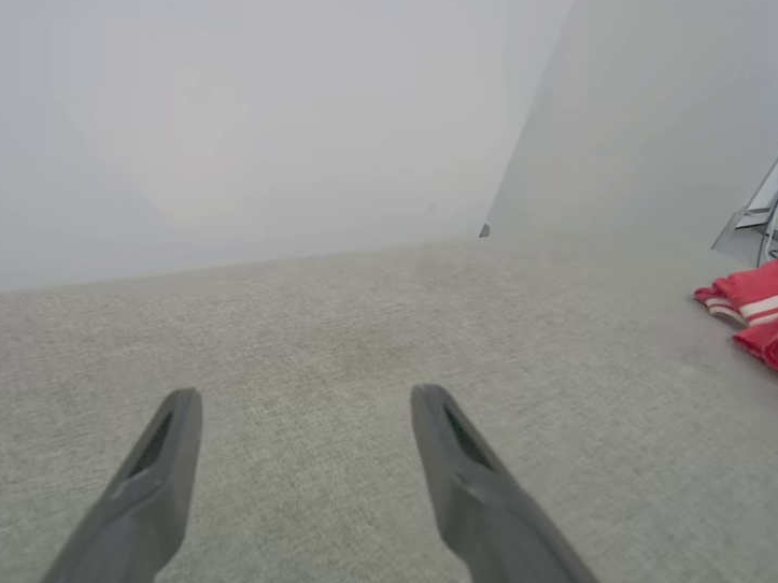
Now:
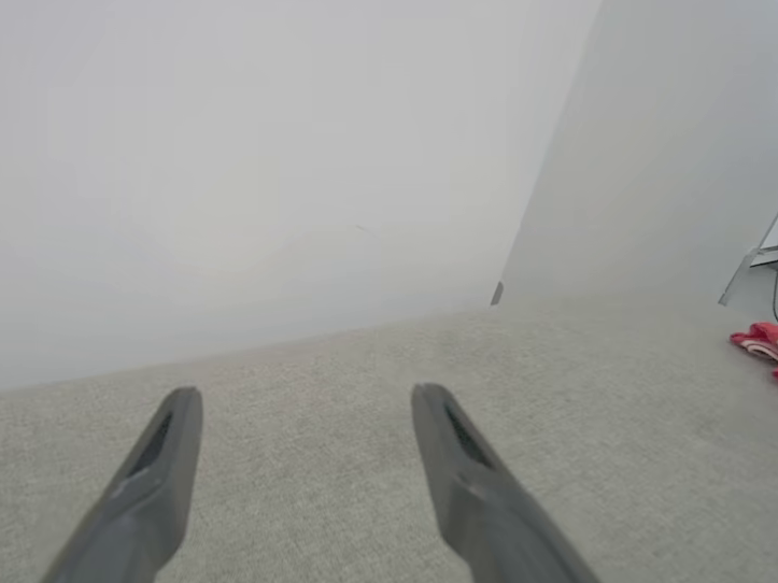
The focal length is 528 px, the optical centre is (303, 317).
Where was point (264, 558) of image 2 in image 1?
[208, 462]
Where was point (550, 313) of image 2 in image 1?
[535, 243]
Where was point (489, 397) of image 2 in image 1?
[466, 316]
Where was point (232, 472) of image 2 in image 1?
[181, 377]
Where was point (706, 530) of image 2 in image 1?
[689, 451]
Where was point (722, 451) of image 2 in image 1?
[708, 377]
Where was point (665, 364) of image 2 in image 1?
[652, 295]
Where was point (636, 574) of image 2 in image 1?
[614, 491]
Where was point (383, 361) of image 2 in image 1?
[356, 279]
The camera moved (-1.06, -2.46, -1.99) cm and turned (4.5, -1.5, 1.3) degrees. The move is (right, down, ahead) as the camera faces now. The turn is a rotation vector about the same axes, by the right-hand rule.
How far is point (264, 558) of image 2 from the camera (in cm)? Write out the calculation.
In image 1: (208, 462)
Lens distortion: small
Without the rotation = (208, 462) rotated by (-4.5, 1.5, -1.3) degrees = (224, 509)
Parallax in y = 509 − 558 = -49 px
Pixels from centre = 509 − 317 = 192 px
Depth = (focal length × move down − pixels from centre × move ahead) ÷ parallax = (528 × (-2.46) − 192 × (-1.99)) ÷ (-49) = (-1298.88 − (-382.08)) ÷ (-49) = -916.8 ÷ (-49) = 18.7 cm
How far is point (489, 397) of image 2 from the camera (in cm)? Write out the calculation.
In image 1: (466, 316)
Lens distortion: small
Without the rotation = (466, 316) rotated by (-4.5, 1.5, -1.3) degrees = (482, 354)
Parallax in y = 354 − 397 = -43 px
Pixels from centre = 354 − 317 = 37 px
Depth = (focal length × move down − pixels from centre × move ahead) ÷ parallax = (528 × (-2.46) − 37 × (-1.99)) ÷ (-43) = (-1298.88 − (-73.63)) ÷ (-43) = -1225.25 ÷ (-43) = 28.5 cm
